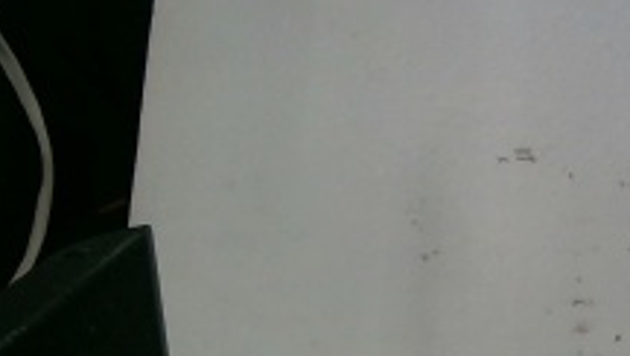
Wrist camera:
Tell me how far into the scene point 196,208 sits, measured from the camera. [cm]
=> approximately 26.9 cm
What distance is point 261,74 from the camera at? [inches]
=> approximately 11.1 in
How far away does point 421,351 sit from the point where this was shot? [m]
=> approximately 0.243 m
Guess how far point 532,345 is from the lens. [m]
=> approximately 0.238 m
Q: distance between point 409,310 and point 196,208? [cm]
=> approximately 9.6 cm
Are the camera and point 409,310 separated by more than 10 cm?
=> yes
